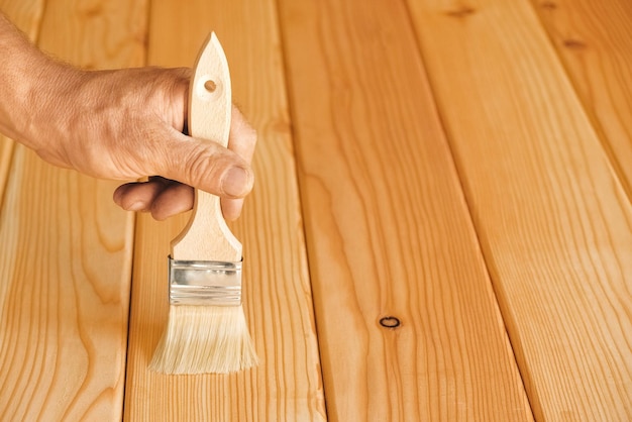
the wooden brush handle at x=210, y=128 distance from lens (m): 0.859
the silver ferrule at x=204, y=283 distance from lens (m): 0.886
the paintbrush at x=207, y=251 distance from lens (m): 0.881
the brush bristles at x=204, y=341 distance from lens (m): 0.893
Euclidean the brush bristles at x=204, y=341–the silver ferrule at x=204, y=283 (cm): 3.7
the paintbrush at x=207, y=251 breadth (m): 0.043
